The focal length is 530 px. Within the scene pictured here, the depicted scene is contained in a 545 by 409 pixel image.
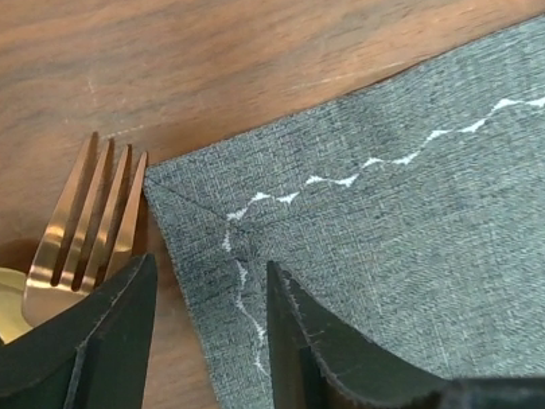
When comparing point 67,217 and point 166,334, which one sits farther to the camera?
point 166,334

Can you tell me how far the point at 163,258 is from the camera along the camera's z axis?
16.6 centimetres

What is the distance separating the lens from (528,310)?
7.10 inches

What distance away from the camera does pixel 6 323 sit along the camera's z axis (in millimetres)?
143

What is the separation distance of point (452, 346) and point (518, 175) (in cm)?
6.1

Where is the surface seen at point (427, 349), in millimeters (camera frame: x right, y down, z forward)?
(52, 48, 181)

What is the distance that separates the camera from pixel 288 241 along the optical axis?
168 mm

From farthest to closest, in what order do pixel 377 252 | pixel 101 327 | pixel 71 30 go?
pixel 377 252
pixel 71 30
pixel 101 327

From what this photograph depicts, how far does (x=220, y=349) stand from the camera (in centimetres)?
17.5

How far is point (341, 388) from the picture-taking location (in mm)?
62

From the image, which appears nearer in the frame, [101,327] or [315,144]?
[101,327]

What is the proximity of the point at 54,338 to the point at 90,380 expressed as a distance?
14 millimetres

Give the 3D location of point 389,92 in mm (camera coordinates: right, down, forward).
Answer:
(35, -33, 157)

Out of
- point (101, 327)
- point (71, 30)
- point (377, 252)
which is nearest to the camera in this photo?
point (101, 327)

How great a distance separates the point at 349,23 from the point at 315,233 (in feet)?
0.212

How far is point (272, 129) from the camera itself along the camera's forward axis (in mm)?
159

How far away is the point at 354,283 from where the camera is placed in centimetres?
17.3

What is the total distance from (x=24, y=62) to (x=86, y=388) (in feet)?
0.362

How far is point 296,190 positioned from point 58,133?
0.075 metres

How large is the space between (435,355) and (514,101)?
0.284 ft

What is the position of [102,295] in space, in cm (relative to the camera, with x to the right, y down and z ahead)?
(-3.6, 1.9, 10.9)

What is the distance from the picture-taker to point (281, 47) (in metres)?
0.154
